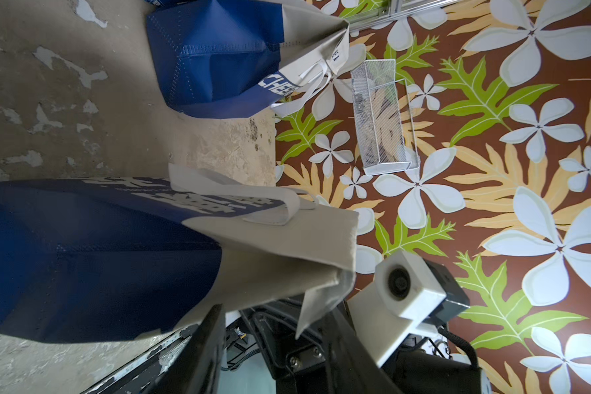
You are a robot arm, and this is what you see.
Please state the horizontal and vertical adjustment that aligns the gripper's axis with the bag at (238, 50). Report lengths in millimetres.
51 mm to the left / 110 mm up
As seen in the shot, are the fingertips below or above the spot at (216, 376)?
above
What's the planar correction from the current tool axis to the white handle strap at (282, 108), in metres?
0.010 m to the right / 0.034 m up
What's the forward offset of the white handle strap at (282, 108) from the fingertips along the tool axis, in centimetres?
33.7 cm
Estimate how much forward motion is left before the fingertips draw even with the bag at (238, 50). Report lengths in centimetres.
28.1 cm
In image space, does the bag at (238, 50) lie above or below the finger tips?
above
